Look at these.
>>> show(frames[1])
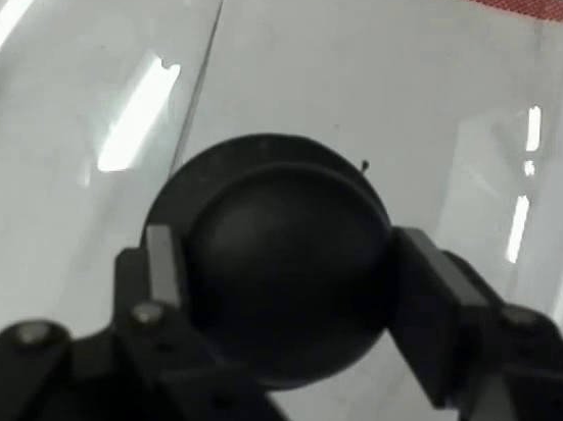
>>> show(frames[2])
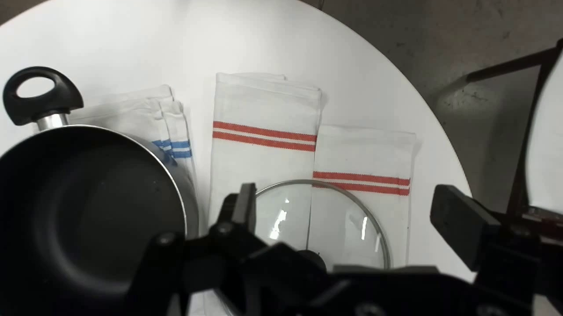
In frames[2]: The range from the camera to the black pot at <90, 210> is 18 in.
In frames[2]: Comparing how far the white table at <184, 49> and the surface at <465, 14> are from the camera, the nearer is the white table at <184, 49>.
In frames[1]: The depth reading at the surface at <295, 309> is 6 in.
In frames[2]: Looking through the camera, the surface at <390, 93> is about 19 in away.
